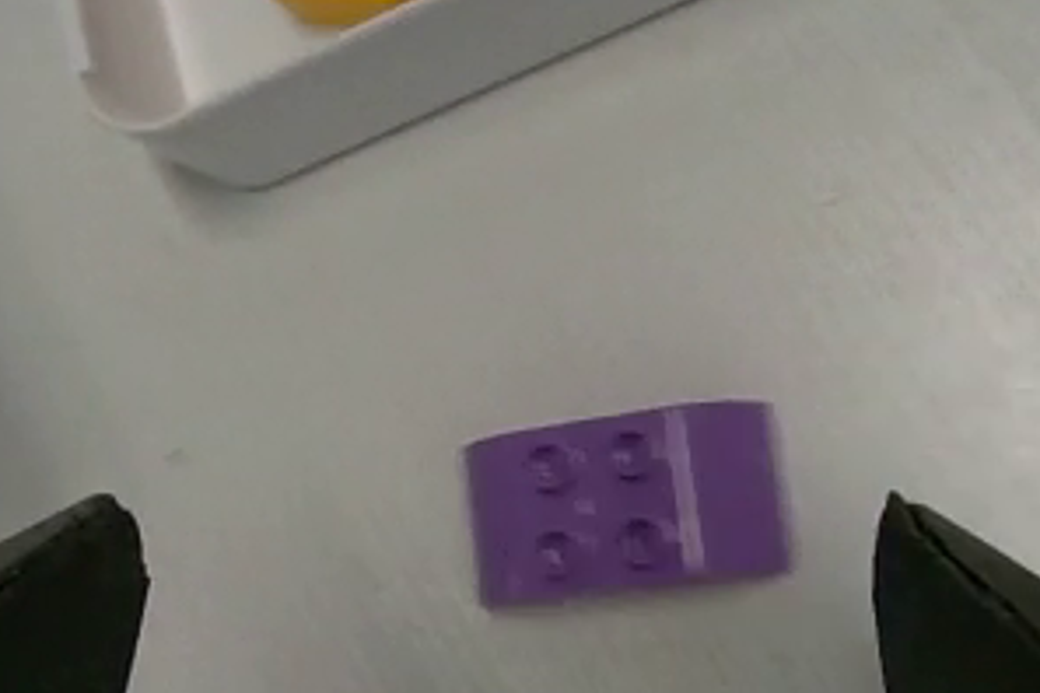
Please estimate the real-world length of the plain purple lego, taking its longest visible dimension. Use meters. Maybe 0.058 m.
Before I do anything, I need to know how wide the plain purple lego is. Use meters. My estimate is 0.032 m.
